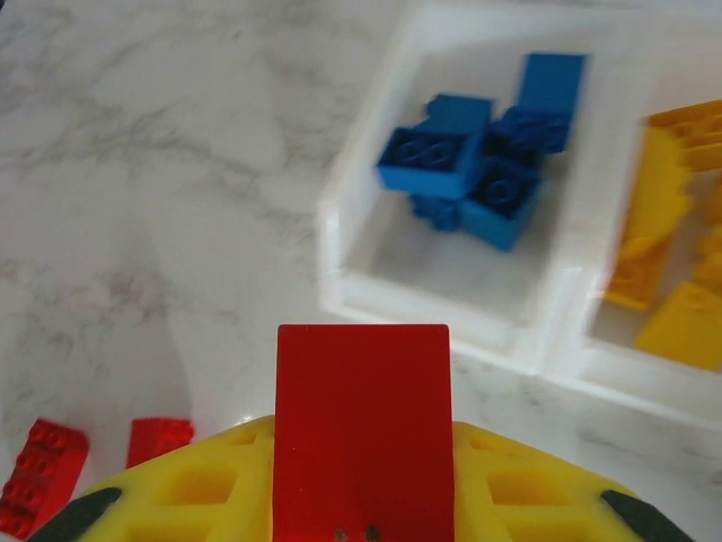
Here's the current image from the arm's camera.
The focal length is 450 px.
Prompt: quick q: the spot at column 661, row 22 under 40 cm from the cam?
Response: yes

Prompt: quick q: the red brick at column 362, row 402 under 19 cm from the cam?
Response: yes

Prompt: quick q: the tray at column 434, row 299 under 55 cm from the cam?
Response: yes

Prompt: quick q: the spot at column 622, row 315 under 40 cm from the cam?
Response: yes

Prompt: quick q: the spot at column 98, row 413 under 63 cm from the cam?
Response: yes

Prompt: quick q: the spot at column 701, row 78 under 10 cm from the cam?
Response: no

